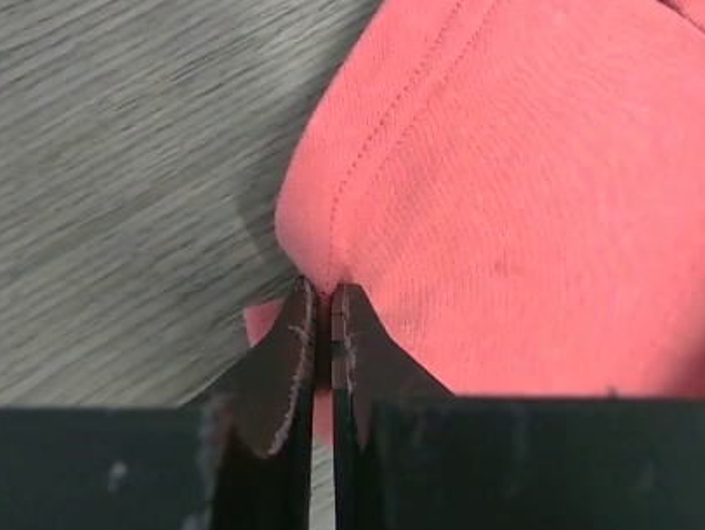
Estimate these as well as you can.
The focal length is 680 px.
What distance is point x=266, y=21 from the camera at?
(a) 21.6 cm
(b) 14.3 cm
(b)
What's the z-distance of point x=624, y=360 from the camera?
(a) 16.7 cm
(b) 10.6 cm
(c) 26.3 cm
(a)
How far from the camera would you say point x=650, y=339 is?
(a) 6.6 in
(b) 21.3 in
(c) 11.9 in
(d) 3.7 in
(a)
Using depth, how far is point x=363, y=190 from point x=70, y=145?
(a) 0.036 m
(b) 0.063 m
(b)
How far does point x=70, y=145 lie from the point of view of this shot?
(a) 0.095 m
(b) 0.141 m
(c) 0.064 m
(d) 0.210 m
(b)
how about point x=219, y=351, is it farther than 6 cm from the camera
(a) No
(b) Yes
(b)
